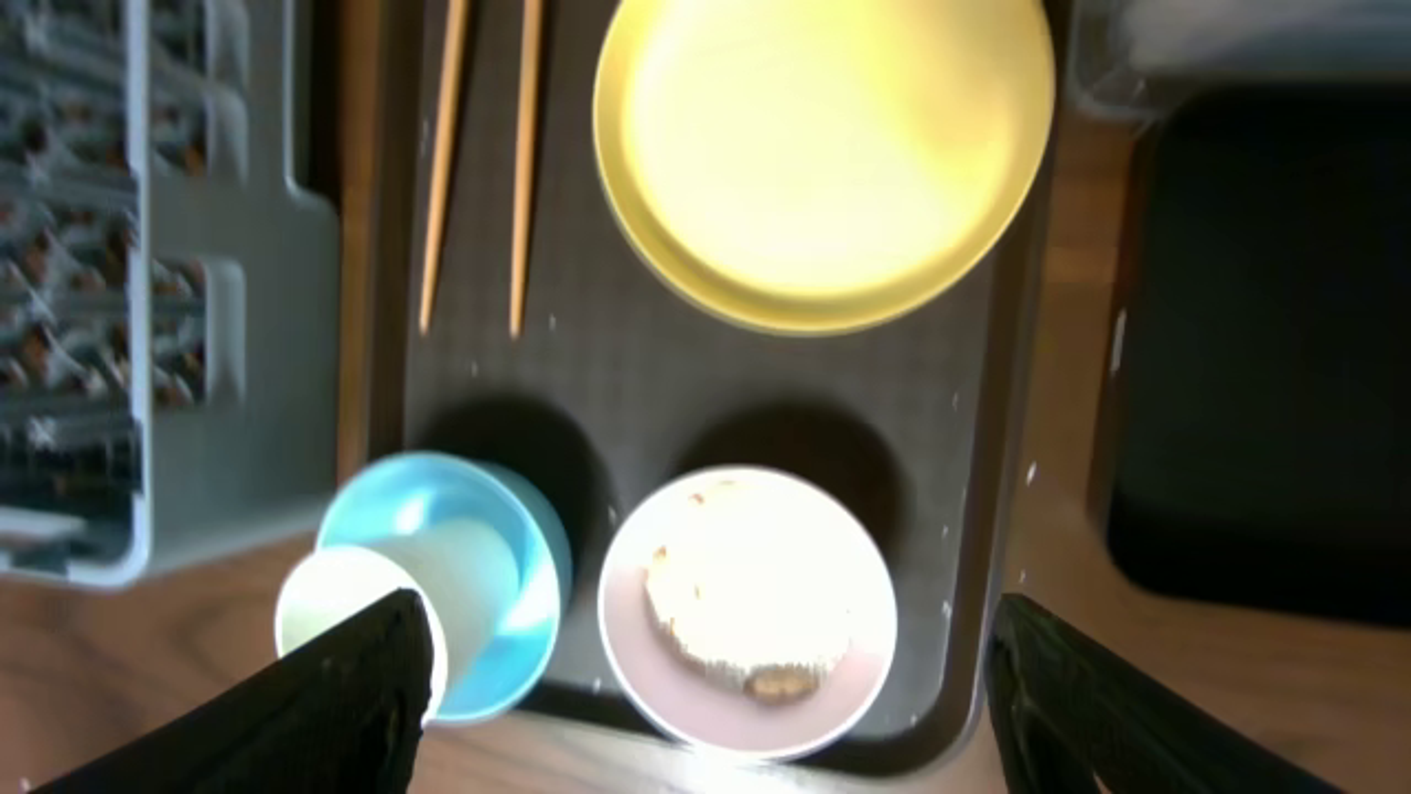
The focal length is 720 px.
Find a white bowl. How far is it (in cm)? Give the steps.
Position in the image: (708, 715)
Edge pixels: (603, 576), (893, 645)
Apparent size = √((893 − 603)² + (645 − 576)²) = 298 px
True size ≈ 12.1 cm
Distance = focal length × true size ÷ apparent size = 720 × 12.1 ÷ 298 = 29.2 cm
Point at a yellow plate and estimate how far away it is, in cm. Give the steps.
Position in the image: (821, 129)
Edge pixels: (600, 167), (1037, 167)
Apparent size = 1037 − 600 = 437 px
True size ≈ 17.8 cm
Distance = focal length × true size ÷ apparent size = 720 × 17.8 ÷ 437 = 29.3 cm
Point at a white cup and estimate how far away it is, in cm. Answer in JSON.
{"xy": [448, 561], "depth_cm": 29.4}
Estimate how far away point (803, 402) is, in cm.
32.1
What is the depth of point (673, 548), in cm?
32.2
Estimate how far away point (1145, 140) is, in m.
0.28
